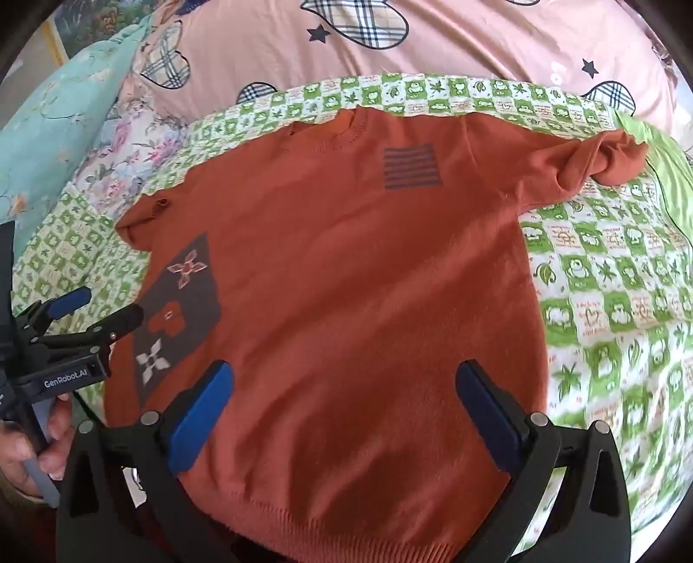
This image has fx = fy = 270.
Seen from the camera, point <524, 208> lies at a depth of 228 mm.
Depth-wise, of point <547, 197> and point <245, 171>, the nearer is point <547, 197>.
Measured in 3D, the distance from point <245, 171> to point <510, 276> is 390 mm.
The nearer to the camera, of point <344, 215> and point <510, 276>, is point <510, 276>.
